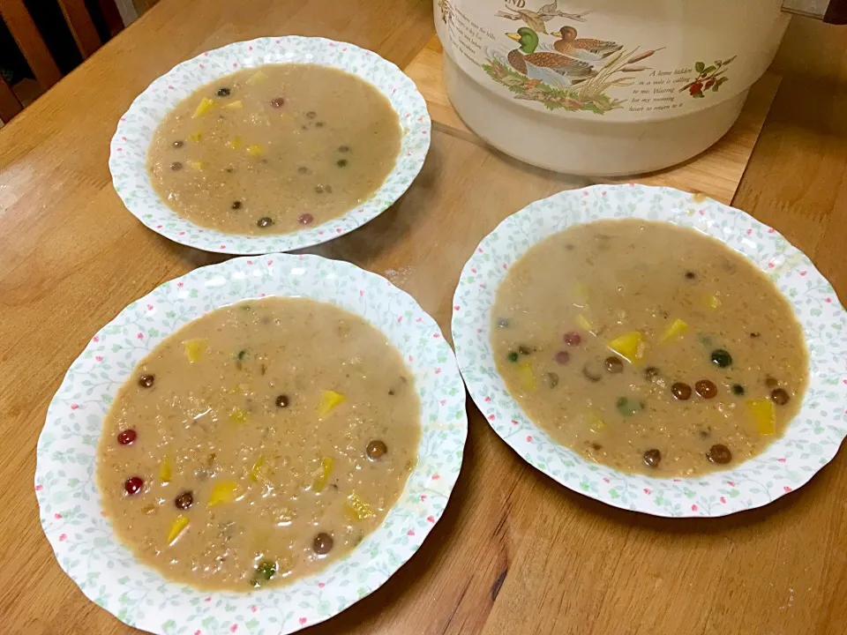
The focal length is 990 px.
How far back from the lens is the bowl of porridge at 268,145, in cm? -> I'd estimate 71.5 cm.
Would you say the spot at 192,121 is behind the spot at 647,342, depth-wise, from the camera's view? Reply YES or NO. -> YES
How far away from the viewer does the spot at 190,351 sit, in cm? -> About 60.3 cm.
